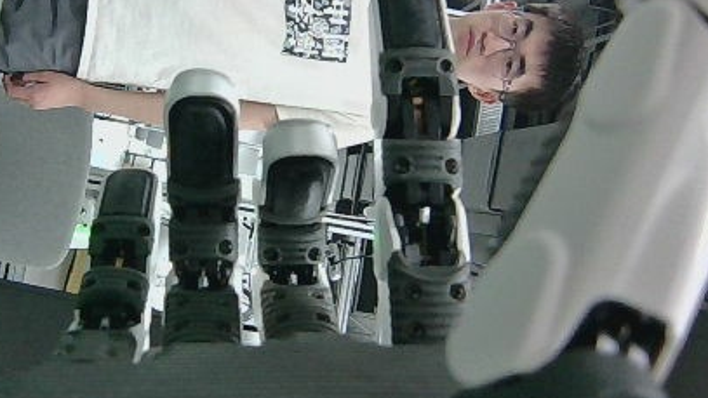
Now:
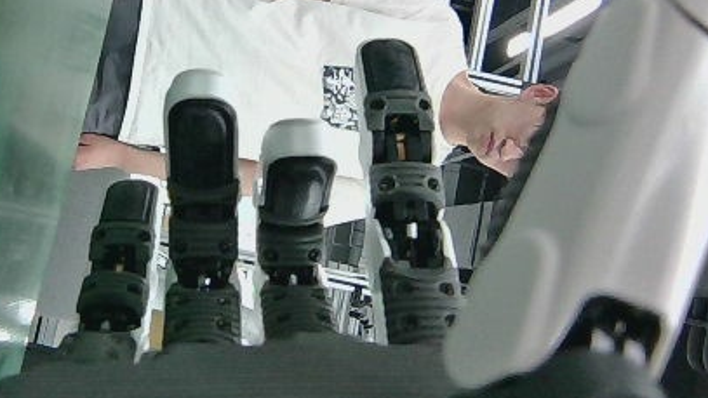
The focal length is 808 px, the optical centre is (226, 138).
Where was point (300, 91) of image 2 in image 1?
[261, 20]
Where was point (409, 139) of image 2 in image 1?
moved
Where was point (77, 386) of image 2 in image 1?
on the gripper
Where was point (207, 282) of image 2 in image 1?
moved
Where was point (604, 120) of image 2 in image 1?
moved
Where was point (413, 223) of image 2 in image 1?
moved
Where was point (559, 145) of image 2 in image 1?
moved
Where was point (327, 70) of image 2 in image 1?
out of view
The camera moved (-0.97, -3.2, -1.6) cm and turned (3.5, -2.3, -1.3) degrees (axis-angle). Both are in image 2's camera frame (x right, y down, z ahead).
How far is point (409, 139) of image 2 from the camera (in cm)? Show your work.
In image 1: it moved, so can't triangulate
Estimated depth: about 20.1 cm
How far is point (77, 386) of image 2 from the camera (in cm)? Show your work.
In image 1: it moves with the camera, so can't triangulate
Estimated depth: about 13.8 cm
